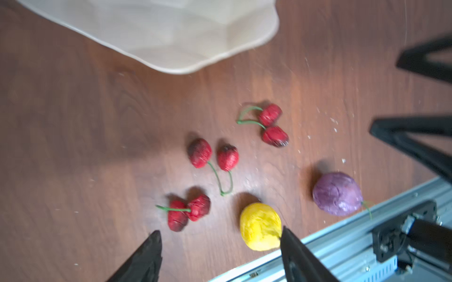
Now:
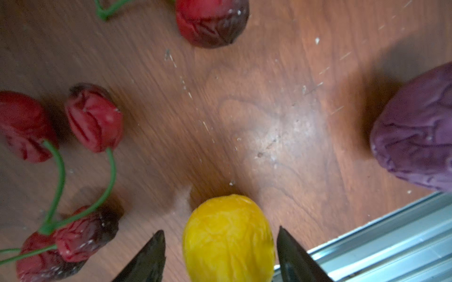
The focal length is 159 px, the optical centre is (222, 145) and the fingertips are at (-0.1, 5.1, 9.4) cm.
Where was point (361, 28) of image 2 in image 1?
[312, 151]
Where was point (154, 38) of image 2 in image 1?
[250, 134]
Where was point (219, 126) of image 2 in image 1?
[261, 172]
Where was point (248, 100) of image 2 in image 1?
[274, 165]
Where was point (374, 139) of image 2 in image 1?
[314, 192]
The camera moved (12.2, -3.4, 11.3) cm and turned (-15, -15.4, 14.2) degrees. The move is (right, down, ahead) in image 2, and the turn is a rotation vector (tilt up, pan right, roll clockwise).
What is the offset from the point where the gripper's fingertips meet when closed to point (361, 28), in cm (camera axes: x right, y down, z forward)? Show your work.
Match in image 1: (312, 151)
Lens distortion: small, but non-square pixels can throw off triangulation
Depth by eye ≈ 9.1 cm
Right of the camera ≈ 8.0 cm
Down from the camera ≈ -6.3 cm
Offset = (right, down, depth) - fingertips = (8.0, -6.3, 9.1) - (-0.1, 5.1, 9.4) = (8.1, -11.4, -0.3) cm
Between the fingers? no
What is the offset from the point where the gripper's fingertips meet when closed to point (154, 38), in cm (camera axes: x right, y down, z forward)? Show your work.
Match in image 1: (250, 134)
Lens distortion: small
Without the rotation = (250, 134) rotated by (15, 15.4, -14.2) degrees = (291, 74)
Disparity in x = 291 - 154 = 137 px
Pixels from centre = 291 - 222 = 69 px
Depth = (focal length · move right - pixels from centre · move ahead) / disparity = (159 · 12.2 - 69 · 11.3) / 137 = (1939.8 - 779.7) / 137 = 1160.1 / 137 = 8.5 cm
Right of the camera ≈ -3.6 cm
Down from the camera ≈ -5.4 cm
Offset = (right, down, depth) - fingertips = (-3.6, -5.4, 8.5) - (-0.1, 5.1, 9.4) = (-3.5, -10.5, -0.9) cm
Between the fingers? no
